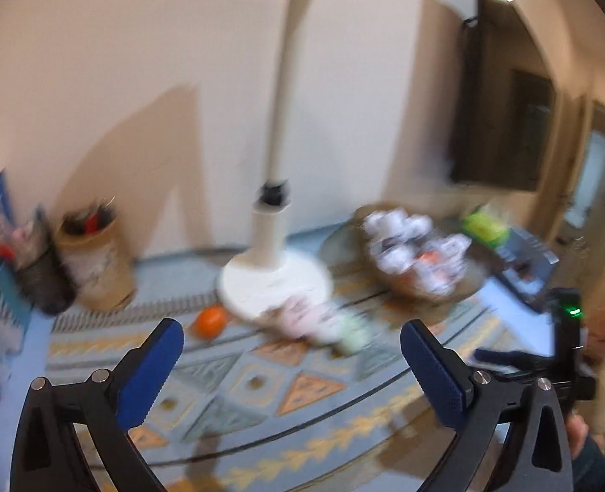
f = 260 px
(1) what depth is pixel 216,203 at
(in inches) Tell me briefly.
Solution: Measured from the camera, pixel 216,203 is 14.4 inches away.
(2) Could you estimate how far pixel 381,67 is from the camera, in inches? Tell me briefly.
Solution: The photo places pixel 381,67 at a depth of 13.6 inches.
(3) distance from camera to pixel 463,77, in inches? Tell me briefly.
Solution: The distance between the lens and pixel 463,77 is 16.6 inches.
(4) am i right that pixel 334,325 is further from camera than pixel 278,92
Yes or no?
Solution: yes
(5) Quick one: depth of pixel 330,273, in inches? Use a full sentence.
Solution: The distance from the camera to pixel 330,273 comes out to 16.5 inches.
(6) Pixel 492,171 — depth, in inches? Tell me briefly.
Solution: Pixel 492,171 sits 19.2 inches from the camera.
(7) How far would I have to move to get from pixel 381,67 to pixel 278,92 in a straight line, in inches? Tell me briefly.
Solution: The distance separating pixel 381,67 and pixel 278,92 is roughly 9.0 inches.
